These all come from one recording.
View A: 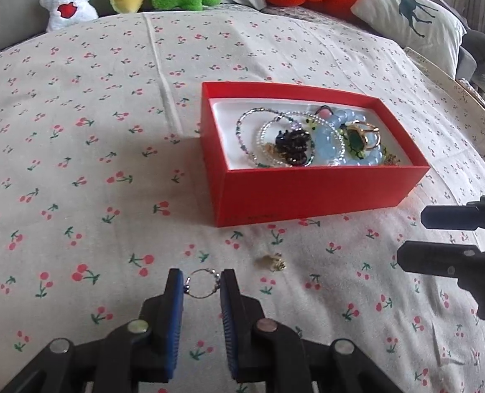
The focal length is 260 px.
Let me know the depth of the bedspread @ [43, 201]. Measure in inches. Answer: The depth is 5.8 inches.
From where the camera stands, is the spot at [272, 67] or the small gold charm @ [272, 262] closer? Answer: Closer: the small gold charm @ [272, 262]
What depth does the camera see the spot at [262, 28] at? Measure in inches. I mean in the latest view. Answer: Approximately 14.3 inches.
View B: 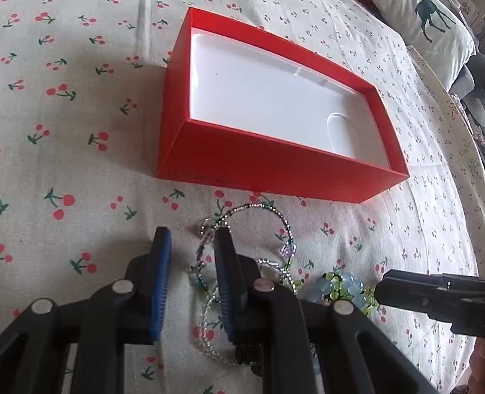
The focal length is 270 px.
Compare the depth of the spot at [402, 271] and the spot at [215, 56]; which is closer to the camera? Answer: The nearer one is the spot at [215, 56].
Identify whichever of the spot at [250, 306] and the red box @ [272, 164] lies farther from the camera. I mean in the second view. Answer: The farther one is the red box @ [272, 164].
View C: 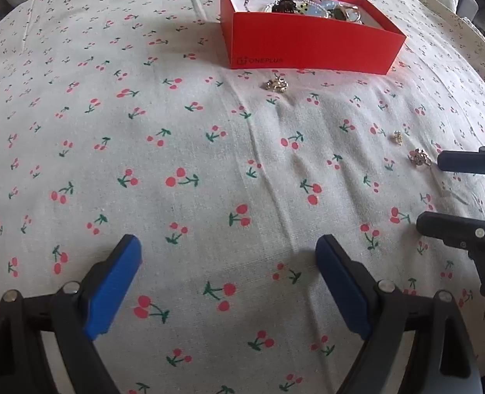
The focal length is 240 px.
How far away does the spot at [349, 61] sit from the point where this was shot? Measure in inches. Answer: That's 7.4 inches.
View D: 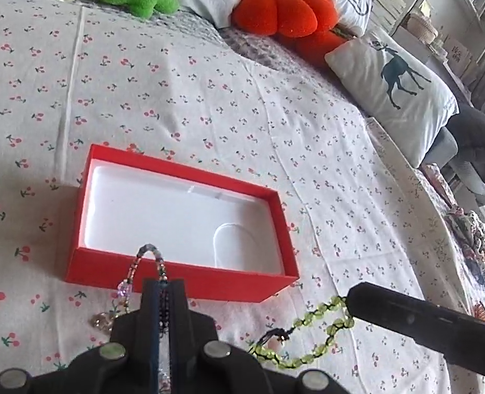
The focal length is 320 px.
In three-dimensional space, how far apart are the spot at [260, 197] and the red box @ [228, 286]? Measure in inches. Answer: It's about 3.9 inches.
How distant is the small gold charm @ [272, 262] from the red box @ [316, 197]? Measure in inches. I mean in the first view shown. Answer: I'd say 2.0 inches.
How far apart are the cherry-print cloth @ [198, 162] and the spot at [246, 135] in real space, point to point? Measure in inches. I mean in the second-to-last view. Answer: 1.4 inches
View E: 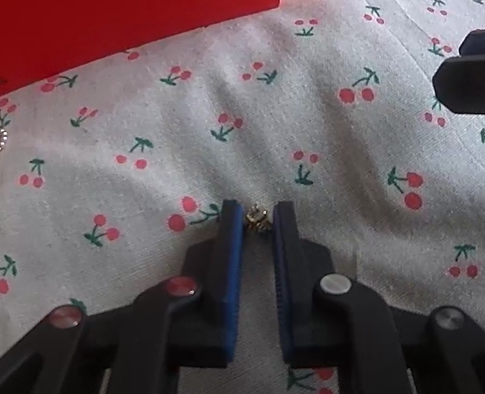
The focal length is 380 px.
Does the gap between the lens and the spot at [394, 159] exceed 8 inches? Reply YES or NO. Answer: NO.
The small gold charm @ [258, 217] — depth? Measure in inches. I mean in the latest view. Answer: The camera is 4.8 inches from the small gold charm @ [258, 217].
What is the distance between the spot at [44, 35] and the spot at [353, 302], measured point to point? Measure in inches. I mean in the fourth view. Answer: Around 16.7 inches.
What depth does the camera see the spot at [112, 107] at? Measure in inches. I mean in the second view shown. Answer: About 5.4 inches from the camera.
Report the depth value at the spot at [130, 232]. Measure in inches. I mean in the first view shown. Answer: It's about 5.8 inches away.
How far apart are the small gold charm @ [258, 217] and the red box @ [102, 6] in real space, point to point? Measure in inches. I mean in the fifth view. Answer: Somewhere around 3.8 inches.
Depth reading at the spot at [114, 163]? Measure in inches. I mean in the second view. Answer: I'd estimate 5.0 inches.
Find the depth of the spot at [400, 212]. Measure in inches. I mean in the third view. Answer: It's about 5.3 inches away.
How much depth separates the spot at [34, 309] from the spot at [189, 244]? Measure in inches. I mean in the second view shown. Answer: Roughly 3.1 inches.
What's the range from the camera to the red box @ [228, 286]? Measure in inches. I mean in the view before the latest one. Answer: 9.5 inches.
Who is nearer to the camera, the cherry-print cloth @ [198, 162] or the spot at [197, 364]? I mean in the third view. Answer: Pretty sure it's the spot at [197, 364].
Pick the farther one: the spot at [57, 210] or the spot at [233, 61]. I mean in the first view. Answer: The spot at [233, 61] lies farther out.
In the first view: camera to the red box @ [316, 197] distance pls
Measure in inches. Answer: About 6.6 inches from the camera.
